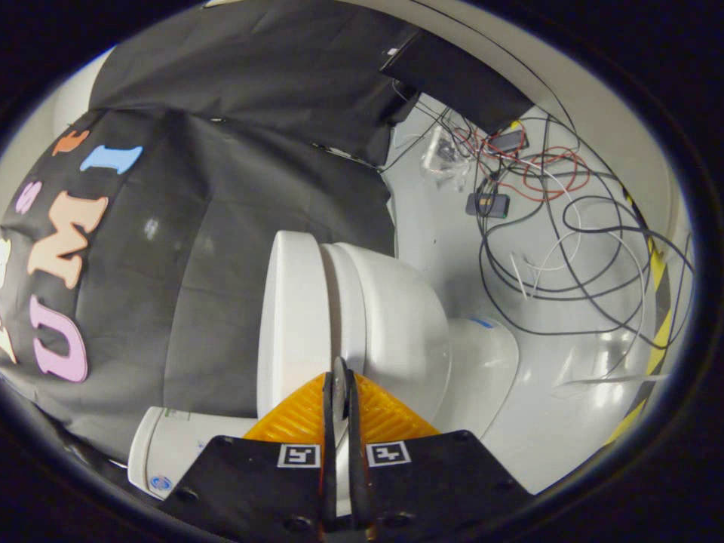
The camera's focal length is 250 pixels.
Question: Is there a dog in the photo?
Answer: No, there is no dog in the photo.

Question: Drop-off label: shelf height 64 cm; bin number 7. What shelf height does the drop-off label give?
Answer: 64 cm

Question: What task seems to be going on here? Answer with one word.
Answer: Gripping

Question: Compute the depth of the spot at column 464, row 292 in camera coordinates. Reply in plain English.
Answer: From where the picture was taken, the spot at column 464, row 292 is about 54 cm away.

Question: Would you say the white plastic toilet lid at column 292, row 317 is behind the spot at column 315, row 434, depth-wise, from the camera's view? Reply YES or NO.
Answer: YES

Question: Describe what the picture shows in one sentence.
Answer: A fisheye view shows a black gripper with orange fingers in front of a white toilet, with black sheeting and colourful letters on the left and tangled cables on the floor to the right.

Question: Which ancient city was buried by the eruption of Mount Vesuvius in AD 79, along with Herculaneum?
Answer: Pompeii

Question: Work out how far the spot at column 444, row 250 is from the camera's viewpoint. Reply in plain English.
Answer: From the lens, the spot at column 444, row 250 is about 63 cm away.

